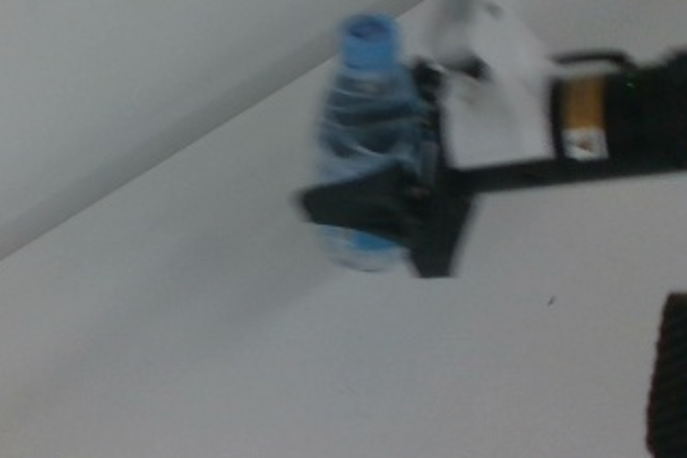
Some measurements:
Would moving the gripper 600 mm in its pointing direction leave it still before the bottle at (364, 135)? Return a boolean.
false
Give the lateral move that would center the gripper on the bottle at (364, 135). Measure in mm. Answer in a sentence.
The TCP must translate sideways to align with the bottle at (364, 135), by 66 mm to the right.
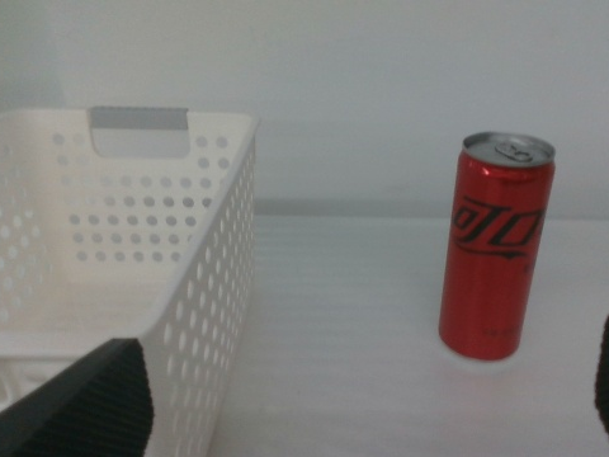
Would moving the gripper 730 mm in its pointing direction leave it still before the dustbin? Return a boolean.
false
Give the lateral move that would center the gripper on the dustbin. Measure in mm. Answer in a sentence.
The TCP must translate sideways to align with the dustbin, by 193 mm to the left.
